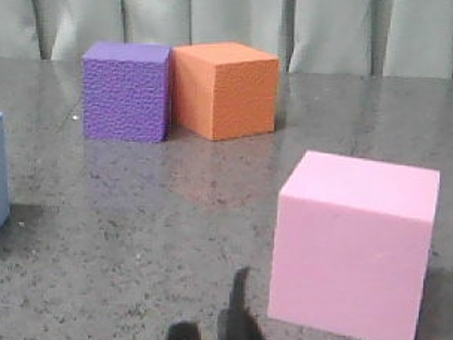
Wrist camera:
Prompt: Answer farther or closer: relative to the camera, which way must the purple cube at (124,73) move to reach the pink cube at (356,218)?
Response: closer

Prompt: From what you can see, is the purple cube at (124,73) too wide to fit between fingers opened to 10cm? Reply YES or NO.
Response: NO.

Prompt: Hey, quick question: would the pink cube at (356,218) be too wide for the gripper if the fingers open to 14cm? Reply YES or NO.
Response: NO.

Prompt: Which horizontal direction should the purple cube at (124,73) be moved so that it is in the centre of the image, not off to one side?
Response: right

Prompt: Using the pink cube at (356,218) as the anchor, say whether the purple cube at (124,73) is right or left of it in the image.
Response: left

Prompt: Down or up: in the picture, where is the purple cube at (124,73) compared with the pink cube at (356,218)?
Response: up

